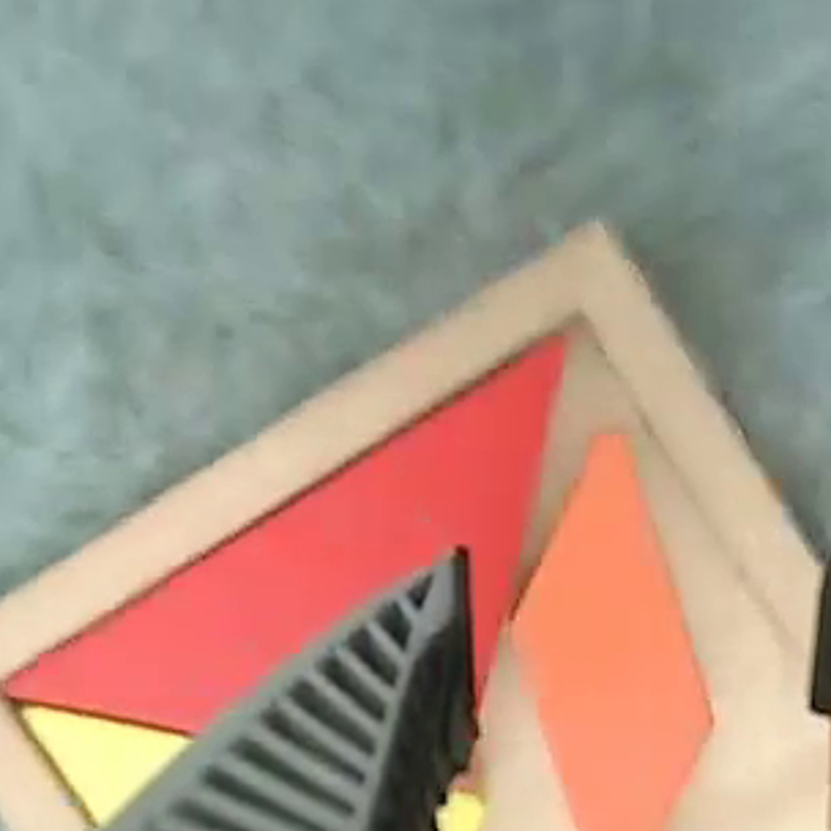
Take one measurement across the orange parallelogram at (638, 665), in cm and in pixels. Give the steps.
Real size: about 2.3 cm
Edge pixels: (535, 699), (694, 648)
Apparent size = sqrt((694 - 535)^2 + (699 - 648)^2) = 167 px
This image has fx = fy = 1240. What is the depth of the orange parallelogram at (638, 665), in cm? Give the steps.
Depth = focal length * real size / apparent size = 1240 * 2.3 / 167 = 17.1 cm
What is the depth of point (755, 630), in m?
0.174
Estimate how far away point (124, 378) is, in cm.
16.9
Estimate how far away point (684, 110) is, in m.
0.167
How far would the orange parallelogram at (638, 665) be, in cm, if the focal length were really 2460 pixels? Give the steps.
Depth = focal length * real size / apparent size = 2460 * 2.3 / 167 = 33.9 cm
